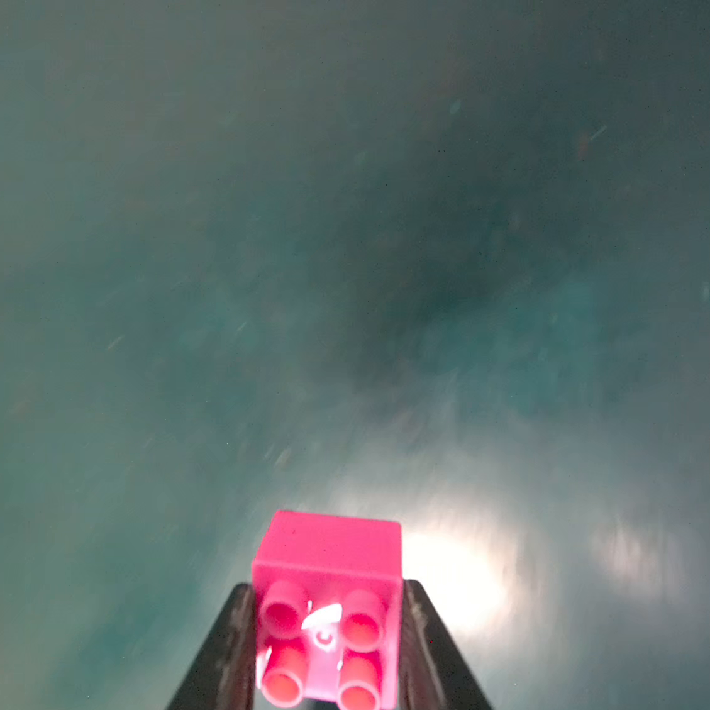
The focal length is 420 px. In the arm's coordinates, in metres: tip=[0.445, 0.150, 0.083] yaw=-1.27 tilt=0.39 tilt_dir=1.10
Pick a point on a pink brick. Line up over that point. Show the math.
Pink brick: pixel (322, 556)
Spot straight below the gripper: (312, 613)
Gap right in the picture ≈ 0.003 m
Gap up in the picture ≈ 0.016 m
Picture right, in the arm's axes = (cos(yaw), sin(yaw)) = (cos(-1.27), sin(-1.27)) = (0.296, -0.955)
Picture up, in the arm's axes = (-sin(yaw), cos(yaw)) = (0.955, 0.296)
Move = gap right × picture right + gap up × picture up = 0.003 × (0.296, -0.955) + 0.016 × (0.955, 0.296) = (0.016, 0.002) m
New position = tip + move = (0.445, 0.150) + (0.016, 0.002) = (0.461, 0.152) m
Length of the move = √(0.016² + 0.002²) = 0.016 m
Lined up already (within 0.02 m)? 0.016 < 0.02, so yes
